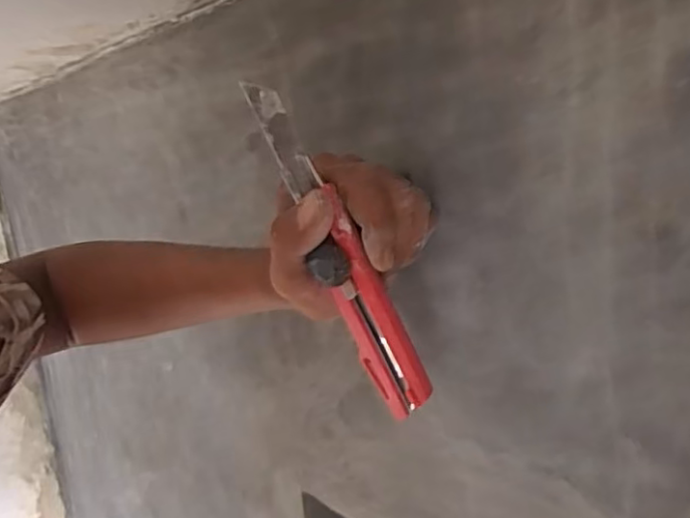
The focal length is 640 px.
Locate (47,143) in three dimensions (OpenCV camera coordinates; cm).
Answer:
(-39.4, -15.3, 86.4)

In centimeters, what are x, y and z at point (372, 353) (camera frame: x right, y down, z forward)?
(1.4, 4.9, 33.0)

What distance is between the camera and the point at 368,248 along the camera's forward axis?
28.8 centimetres

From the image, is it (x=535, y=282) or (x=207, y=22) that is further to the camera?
(x=207, y=22)

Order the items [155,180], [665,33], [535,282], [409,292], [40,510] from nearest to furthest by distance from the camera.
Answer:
[665,33]
[535,282]
[409,292]
[155,180]
[40,510]

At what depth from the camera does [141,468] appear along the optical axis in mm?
842

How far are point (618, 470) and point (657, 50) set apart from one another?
0.18m

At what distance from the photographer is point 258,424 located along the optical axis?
549 millimetres

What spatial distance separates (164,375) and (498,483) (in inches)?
18.24

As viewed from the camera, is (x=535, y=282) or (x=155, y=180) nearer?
(x=535, y=282)

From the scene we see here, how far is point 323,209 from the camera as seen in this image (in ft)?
0.90

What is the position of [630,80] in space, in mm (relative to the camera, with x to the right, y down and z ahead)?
(111, -69, 243)

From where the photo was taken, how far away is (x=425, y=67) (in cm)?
32.5

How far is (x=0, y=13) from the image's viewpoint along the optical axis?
46.8 cm

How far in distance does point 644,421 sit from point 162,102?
47.7cm

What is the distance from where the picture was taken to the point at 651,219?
0.25 m

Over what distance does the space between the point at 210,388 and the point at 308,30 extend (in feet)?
1.18

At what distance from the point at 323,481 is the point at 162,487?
0.39 meters

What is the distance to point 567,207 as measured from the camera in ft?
0.91

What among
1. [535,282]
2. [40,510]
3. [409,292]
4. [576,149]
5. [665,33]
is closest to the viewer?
[665,33]

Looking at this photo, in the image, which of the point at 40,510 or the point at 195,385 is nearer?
the point at 195,385

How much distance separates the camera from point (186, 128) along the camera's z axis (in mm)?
550

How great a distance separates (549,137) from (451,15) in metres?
0.08
